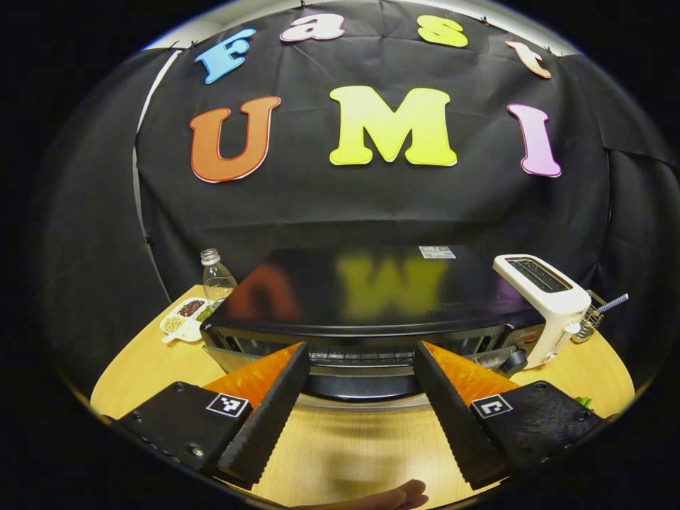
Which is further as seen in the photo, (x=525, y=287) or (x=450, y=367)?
(x=525, y=287)

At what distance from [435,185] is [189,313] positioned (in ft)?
2.459

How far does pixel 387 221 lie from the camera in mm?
596

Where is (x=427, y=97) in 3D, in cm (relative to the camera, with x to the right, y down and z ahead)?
(23.3, -52.6, 46.7)

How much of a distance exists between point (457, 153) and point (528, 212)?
298 millimetres

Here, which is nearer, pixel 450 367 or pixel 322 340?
pixel 450 367

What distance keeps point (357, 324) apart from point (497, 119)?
744 millimetres

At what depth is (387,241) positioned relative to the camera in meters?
0.609

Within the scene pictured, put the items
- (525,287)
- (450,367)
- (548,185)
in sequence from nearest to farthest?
(450,367) < (525,287) < (548,185)

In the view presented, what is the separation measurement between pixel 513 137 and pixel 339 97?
0.529 m

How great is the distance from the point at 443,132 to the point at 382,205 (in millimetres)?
306

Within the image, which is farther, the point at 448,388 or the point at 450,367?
the point at 450,367

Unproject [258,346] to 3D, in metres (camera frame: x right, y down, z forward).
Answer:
(-0.077, 0.093, 0.183)

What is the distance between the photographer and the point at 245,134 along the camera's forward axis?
54.0 centimetres

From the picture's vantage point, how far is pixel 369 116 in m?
0.510

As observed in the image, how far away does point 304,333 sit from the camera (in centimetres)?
16.6

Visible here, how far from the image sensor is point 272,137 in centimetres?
54.2

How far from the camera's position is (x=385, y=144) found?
0.534 m

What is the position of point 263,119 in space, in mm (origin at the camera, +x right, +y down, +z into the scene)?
(-238, -446, 522)

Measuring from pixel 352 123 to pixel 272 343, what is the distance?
1.989 feet

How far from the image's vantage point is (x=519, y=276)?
0.273m

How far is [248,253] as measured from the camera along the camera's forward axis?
0.651 meters

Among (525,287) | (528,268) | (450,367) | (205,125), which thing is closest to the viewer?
(450,367)
